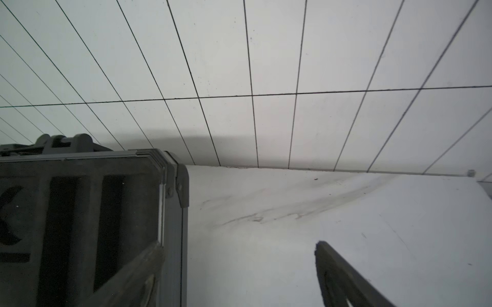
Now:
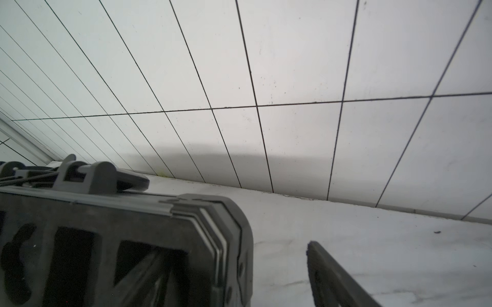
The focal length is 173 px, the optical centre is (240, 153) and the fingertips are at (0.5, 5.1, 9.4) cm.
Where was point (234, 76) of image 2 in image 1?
[179, 75]
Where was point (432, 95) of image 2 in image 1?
[296, 93]
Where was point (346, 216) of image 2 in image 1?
[269, 177]
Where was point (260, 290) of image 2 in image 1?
[205, 229]
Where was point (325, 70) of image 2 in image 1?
[238, 75]
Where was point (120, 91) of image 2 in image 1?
[78, 83]
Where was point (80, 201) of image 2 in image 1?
[69, 158]
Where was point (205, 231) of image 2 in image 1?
[155, 160]
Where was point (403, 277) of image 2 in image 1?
[294, 206]
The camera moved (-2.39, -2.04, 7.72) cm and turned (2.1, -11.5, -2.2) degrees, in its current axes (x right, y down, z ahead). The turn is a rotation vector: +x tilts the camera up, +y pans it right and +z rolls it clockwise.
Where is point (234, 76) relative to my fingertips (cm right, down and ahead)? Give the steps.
Match in image 1: (179, 75)
Lens distortion: small
Without the rotation = (179, 75) rotated by (-2.1, 11.5, 2.2) degrees = (219, 84)
Shift in x = 219 − 234 = -15 px
Pixels from centre = 219 − 240 = -21 px
Depth = (focal length × move right − pixels from centre × move ahead) / shift = (173 × (-2.39) − (-21) × 7.72) / (-15) = (-413.47 − (-162.12)) / (-15) = -251.35 / (-15) = 16.8 cm
Right of the camera ≈ -0.6 cm
Down from the camera ≈ -6.9 cm
From the fingertips = (right, down, depth) − fingertips = (-0.6, -6.9, 16.8) − (0.5, 5.1, 9.4) = (-1.1, -12.0, 7.4) cm
Between the fingers? no
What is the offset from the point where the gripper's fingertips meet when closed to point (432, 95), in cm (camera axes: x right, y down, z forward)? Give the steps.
Match in image 1: (296, 93)
Lens distortion: small
Without the rotation = (296, 93) rotated by (-2.1, 11.5, 2.2) degrees = (339, 98)
Shift in x = 339 − 432 = -93 px
Pixels from centre = 339 − 240 = 99 px
Depth = (focal length × move right − pixels from centre × move ahead) / shift = (173 × (-2.39) − 99 × 7.72) / (-93) = (-413.47 − 764.28) / (-93) = -1177.75 / (-93) = 12.7 cm
Right of the camera ≈ 14.2 cm
Down from the camera ≈ -4.0 cm
From the fingertips = (right, down, depth) − fingertips = (14.2, -4.0, 12.7) − (0.5, 5.1, 9.4) = (13.7, -9.1, 3.3) cm
Between the fingers? no
